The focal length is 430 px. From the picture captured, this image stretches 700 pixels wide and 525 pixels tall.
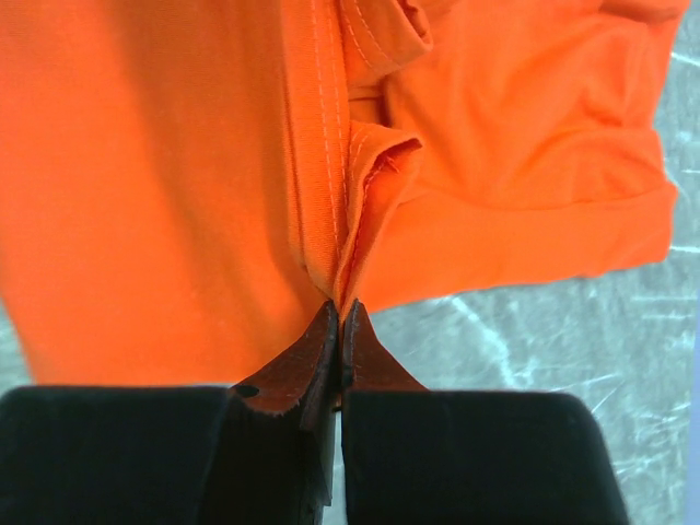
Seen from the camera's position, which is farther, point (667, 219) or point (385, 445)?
point (667, 219)

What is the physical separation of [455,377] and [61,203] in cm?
25.0

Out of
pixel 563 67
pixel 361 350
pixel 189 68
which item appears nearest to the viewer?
pixel 361 350

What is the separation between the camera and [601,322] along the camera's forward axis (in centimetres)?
34.7

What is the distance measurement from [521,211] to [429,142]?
82mm

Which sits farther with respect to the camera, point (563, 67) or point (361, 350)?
point (563, 67)

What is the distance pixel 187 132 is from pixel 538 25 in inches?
8.25

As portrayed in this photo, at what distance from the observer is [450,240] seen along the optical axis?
0.844 ft

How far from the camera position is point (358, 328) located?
11.6 cm

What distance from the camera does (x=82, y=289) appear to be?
0.18 m

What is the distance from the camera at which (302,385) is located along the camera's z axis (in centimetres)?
7.9

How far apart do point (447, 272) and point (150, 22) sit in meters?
0.20

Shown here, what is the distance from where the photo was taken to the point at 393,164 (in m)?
0.16

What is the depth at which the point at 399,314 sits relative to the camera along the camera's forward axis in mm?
271

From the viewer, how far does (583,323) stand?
339mm

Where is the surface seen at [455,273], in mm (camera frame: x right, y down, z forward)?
(60, 8, 266)

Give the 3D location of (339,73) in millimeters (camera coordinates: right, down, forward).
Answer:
(-7, -63, 145)

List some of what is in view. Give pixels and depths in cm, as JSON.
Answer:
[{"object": "orange t-shirt", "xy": [142, 164], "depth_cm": 17.5}]
